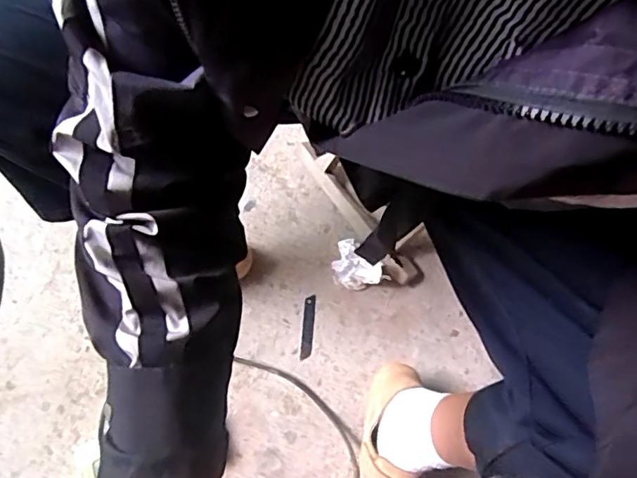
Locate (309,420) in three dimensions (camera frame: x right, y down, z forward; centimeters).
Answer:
(-1.3, 25.9, 77.3)

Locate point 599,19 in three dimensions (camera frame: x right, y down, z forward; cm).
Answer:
(9.1, -7.1, 17.6)

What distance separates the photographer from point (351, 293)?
2.749 ft

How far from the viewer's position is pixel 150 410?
0.306 metres

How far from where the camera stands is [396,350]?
798 mm

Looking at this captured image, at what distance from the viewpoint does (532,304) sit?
0.386 metres

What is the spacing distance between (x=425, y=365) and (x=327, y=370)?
141mm

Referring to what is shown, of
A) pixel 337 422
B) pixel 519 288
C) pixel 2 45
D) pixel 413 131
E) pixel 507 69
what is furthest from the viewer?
pixel 337 422

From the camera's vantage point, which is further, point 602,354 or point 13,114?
point 13,114

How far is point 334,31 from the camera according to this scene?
0.246 metres

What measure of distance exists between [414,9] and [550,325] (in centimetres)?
23.7

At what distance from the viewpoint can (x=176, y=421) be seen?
0.309 metres

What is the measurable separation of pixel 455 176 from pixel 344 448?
625 millimetres

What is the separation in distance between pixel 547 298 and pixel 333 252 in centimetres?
49.5

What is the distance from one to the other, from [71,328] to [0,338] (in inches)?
4.73

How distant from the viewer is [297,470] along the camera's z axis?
0.752 meters

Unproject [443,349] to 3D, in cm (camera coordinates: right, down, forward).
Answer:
(17.9, 15.8, 77.5)

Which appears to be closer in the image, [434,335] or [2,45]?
[2,45]

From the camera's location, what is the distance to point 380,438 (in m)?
0.672

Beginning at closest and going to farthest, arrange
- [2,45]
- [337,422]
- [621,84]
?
[621,84] < [2,45] < [337,422]

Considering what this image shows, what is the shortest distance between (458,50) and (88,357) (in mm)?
718

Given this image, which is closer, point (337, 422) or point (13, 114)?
point (13, 114)

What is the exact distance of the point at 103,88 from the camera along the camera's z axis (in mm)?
256
